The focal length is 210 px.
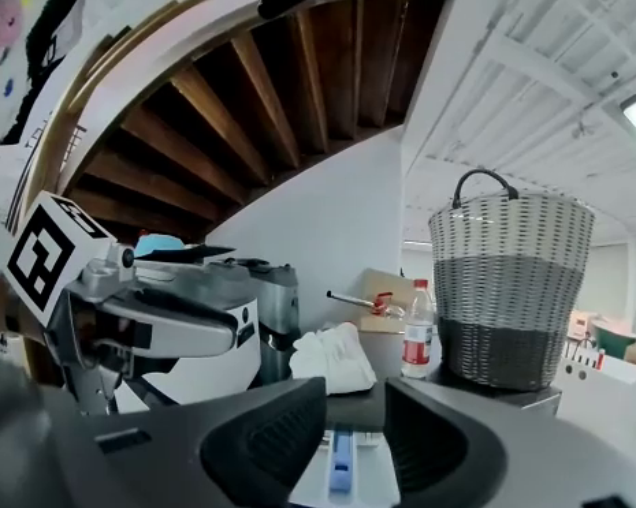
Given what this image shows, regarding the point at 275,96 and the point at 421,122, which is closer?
the point at 275,96

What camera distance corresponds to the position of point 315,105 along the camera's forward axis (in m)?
1.196

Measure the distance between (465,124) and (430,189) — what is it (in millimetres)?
1625

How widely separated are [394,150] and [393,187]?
1.220 ft

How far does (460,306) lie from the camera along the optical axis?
0.389 metres

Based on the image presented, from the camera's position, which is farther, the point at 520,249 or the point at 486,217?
the point at 486,217

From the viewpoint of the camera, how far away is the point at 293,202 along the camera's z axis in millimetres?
1795

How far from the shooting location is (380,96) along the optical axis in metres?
1.329

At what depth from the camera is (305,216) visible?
5.850 feet

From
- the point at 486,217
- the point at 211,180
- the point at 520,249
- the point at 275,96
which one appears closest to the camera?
the point at 520,249

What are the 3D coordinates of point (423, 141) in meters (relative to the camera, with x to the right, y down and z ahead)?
(0.962, -1.111, 1.711)

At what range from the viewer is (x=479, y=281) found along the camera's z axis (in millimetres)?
348

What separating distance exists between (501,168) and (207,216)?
343.3cm

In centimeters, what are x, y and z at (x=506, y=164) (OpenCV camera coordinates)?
(233.1, -124.4, 190.5)

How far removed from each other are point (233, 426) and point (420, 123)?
80.87 inches

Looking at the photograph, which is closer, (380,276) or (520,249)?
(520,249)

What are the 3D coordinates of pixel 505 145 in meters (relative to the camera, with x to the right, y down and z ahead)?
(1.987, -1.291, 1.609)

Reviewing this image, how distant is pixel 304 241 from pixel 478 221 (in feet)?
4.905

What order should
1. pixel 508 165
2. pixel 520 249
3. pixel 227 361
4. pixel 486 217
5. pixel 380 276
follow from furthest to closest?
pixel 508 165
pixel 380 276
pixel 227 361
pixel 486 217
pixel 520 249

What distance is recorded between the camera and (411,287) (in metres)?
1.587

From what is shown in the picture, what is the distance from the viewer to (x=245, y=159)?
1.354m

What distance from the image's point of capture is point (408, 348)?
39.3cm

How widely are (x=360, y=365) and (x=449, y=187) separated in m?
3.534
